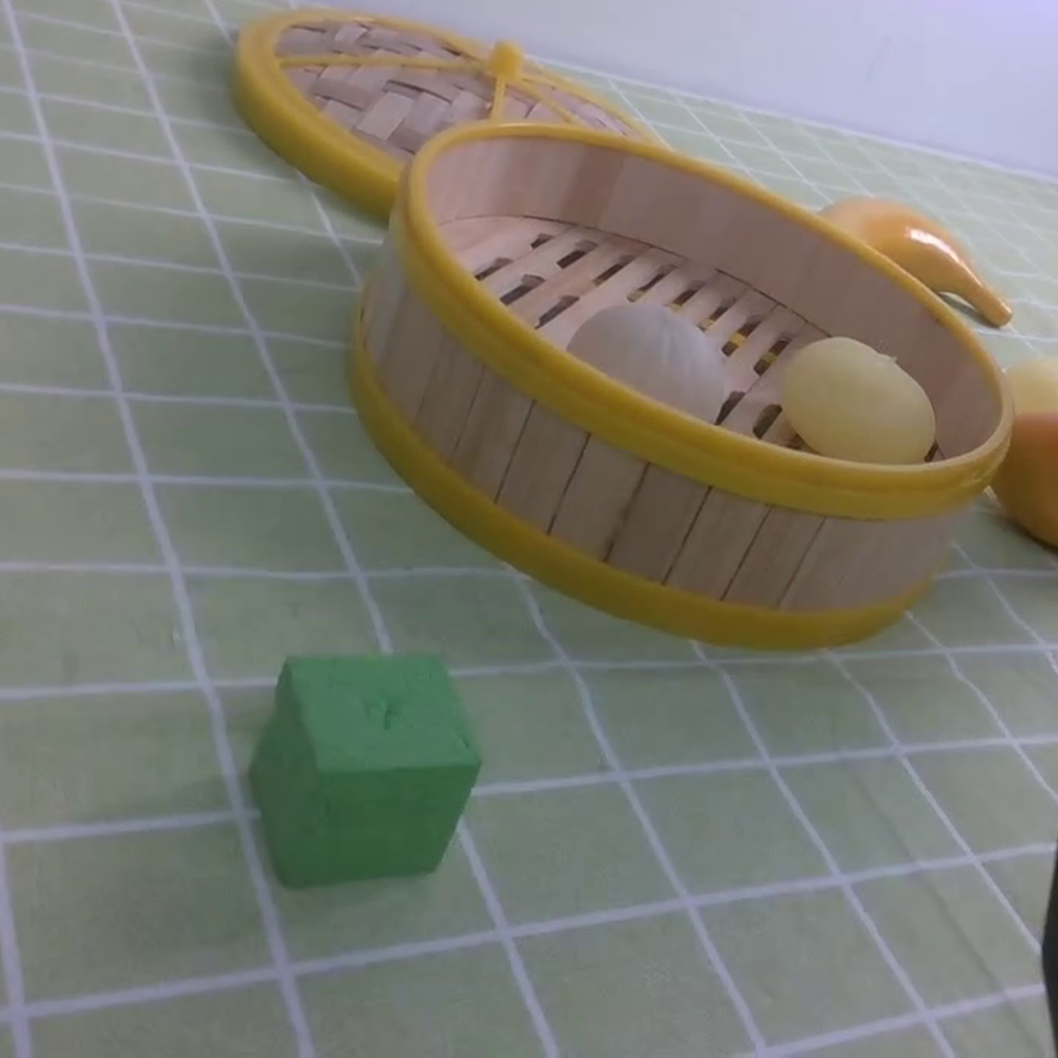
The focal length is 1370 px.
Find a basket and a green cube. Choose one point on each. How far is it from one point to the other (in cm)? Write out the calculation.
Basket: at (750, 543), depth: about 38.5 cm
Green cube: at (365, 756), depth: about 27.2 cm
Difference in the image plane: about 9.5 cm
Depth difference = 38.5 - 27.2 = 11.3 cm
Straight-line distance = sqrt(difference in the image plane^2 + depth difference^2) = sqrt(9.5^2 + 11.3^2) = 14.8 cm
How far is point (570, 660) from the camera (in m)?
0.37
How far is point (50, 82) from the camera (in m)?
0.53
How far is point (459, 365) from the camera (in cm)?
38.6
